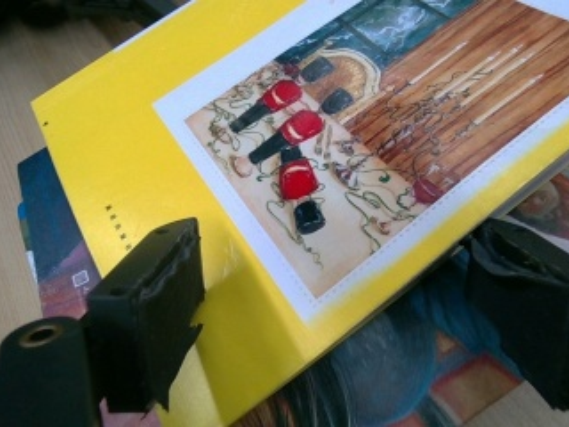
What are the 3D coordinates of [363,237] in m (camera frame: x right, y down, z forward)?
(0.019, 0.006, 0.094)

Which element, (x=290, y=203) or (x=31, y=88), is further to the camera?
(x=31, y=88)

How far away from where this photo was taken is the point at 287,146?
113 millimetres

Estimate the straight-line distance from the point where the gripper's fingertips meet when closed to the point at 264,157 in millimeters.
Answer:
30

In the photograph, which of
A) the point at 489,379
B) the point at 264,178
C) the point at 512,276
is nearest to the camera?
the point at 512,276

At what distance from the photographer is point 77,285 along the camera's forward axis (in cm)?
12.7

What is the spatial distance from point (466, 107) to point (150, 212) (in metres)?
0.09

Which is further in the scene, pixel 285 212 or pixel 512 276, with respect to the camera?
pixel 285 212

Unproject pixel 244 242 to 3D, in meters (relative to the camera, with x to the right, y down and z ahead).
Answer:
(-0.010, 0.008, 0.100)

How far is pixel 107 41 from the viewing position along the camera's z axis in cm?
26.8

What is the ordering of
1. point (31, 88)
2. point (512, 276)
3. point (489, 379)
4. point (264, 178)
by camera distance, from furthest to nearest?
point (31, 88) → point (264, 178) → point (489, 379) → point (512, 276)

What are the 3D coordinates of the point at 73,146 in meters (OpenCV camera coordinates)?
(-0.070, -0.022, 0.132)

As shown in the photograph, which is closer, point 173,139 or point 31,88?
point 173,139

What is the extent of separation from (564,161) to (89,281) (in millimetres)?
140

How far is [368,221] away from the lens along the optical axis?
0.10 metres

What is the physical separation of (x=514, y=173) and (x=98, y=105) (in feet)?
0.44

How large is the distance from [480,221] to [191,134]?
8.9cm

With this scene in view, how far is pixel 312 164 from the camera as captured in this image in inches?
4.26

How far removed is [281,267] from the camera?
96mm

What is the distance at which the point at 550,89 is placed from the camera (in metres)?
0.10

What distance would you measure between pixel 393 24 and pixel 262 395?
0.12m

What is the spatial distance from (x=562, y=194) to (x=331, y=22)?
91mm

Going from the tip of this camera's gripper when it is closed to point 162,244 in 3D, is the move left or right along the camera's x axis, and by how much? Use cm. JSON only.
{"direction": "left", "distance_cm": 3.7}

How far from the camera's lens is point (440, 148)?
0.325 ft

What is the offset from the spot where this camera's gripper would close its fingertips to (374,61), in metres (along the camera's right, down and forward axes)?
(0.015, -0.055, 0.009)

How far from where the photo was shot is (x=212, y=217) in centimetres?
10.5

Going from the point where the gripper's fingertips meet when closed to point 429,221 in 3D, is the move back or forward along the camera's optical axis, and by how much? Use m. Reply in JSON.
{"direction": "back", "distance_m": 0.022}
